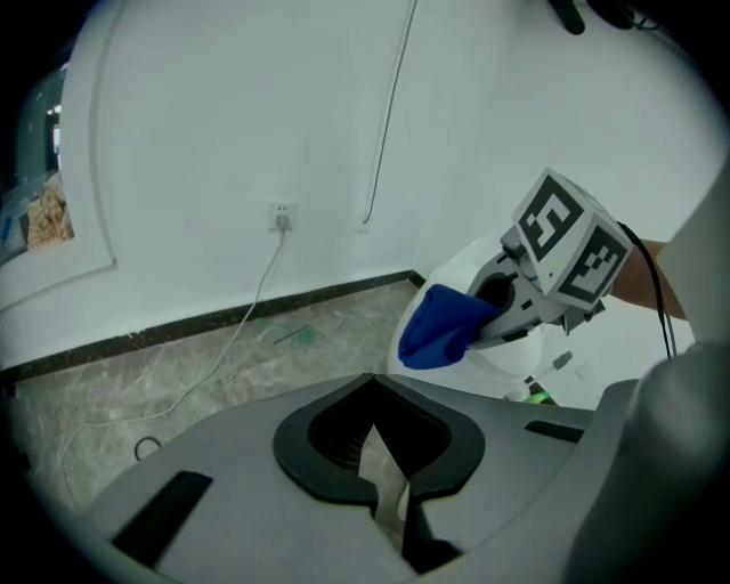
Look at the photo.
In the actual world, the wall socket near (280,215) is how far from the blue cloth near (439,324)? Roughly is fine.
About 53 centimetres apart.
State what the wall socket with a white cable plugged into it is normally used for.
It is used to supply electrical power to devices that are plugged into it.
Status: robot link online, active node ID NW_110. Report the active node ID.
The active node ID is NW_110.
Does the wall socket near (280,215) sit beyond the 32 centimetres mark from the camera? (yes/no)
yes
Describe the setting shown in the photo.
It is an indoor room with plain white walls, a dark baseboard and a grey marbled floor.
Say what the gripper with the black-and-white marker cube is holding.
It is holding a piece of blue cloth.
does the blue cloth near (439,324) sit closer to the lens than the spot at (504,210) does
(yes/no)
yes
